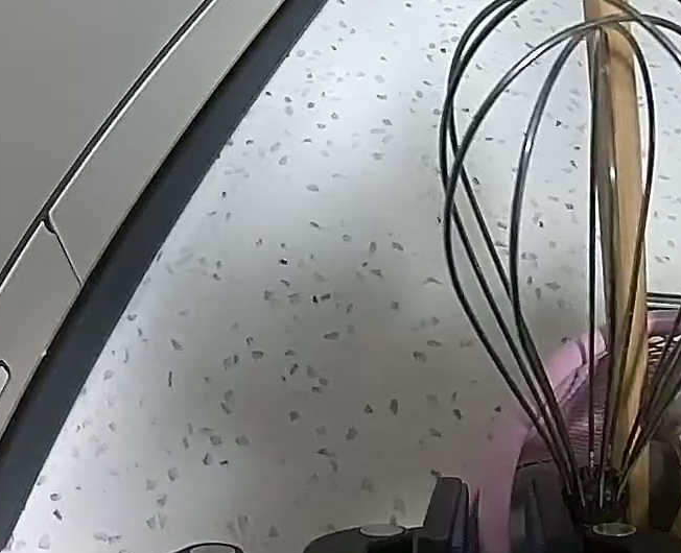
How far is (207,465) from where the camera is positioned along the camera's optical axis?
22.5cm

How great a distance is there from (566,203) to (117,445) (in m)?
0.18

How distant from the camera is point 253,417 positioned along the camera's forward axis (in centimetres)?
23.2

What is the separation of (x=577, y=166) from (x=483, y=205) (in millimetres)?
44

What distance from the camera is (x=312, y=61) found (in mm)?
303

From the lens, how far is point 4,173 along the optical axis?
16.3 centimetres

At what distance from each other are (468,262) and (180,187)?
0.335ft

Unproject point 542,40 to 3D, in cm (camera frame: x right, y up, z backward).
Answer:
(8.3, 10.2, -31.8)

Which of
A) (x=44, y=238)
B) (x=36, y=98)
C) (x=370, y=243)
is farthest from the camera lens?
(x=370, y=243)

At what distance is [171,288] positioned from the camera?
0.824ft

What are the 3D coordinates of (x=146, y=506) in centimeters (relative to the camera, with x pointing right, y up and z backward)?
(-5.9, -6.5, -21.8)

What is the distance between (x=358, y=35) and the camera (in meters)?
0.31

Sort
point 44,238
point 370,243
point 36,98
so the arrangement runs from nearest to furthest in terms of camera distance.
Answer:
point 36,98
point 44,238
point 370,243

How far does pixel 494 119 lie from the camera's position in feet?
0.96

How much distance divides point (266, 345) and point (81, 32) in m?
0.11

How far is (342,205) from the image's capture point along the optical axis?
270 millimetres

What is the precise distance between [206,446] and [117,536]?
3.8 cm

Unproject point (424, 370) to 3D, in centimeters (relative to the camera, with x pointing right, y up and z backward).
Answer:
(2.6, -2.9, -24.2)

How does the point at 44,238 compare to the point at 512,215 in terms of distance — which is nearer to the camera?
the point at 44,238

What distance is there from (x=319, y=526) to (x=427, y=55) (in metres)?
0.19

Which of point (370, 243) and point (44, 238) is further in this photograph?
point (370, 243)

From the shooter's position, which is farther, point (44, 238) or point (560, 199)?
point (560, 199)

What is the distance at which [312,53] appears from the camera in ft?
1.00
